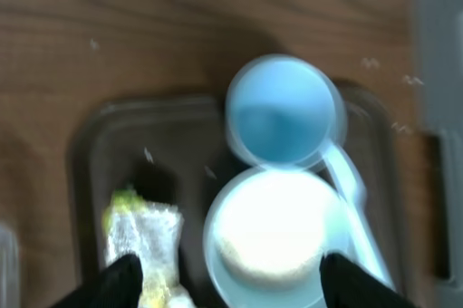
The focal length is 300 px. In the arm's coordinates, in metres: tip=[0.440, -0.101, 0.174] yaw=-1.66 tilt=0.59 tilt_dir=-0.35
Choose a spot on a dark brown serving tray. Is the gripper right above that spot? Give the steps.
Dark brown serving tray: at (161, 130)
Going straight down, the gripper lands at: (198, 220)
Error right in the picture ≈ -0.036 m
Error up in the picture ≈ 0.080 m
Picture right, in the arm's axes = (cos(yaw), sin(yaw)) = (cos(-1.66), sin(-1.66)) = (-0.089, -0.996)
Picture up, in the arm's axes = (-sin(yaw), cos(yaw)) = (0.996, -0.089)
Move = error right × picture right + error up × picture up = -0.036 × (-0.089, -0.996) + 0.080 × (0.996, -0.089) = (0.083, 0.029) m
New position = tip + move = (0.440, -0.101) + (0.083, 0.029) = (0.523, -0.072) m
Distance to move = √(0.083² + 0.029²) = 0.088 m
Lined up (within 0.02 m)? 0.088 ≥ 0.02, so no
